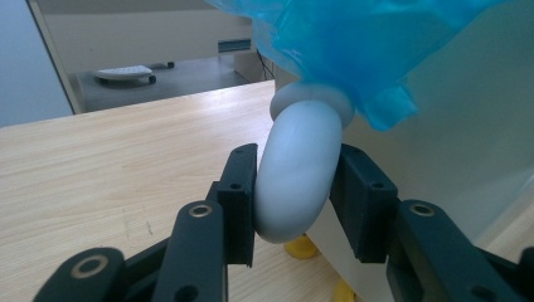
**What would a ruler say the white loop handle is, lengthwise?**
Maybe 4.6 cm.

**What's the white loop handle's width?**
About 2.2 cm across.

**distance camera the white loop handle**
Looks like 7.8 cm.

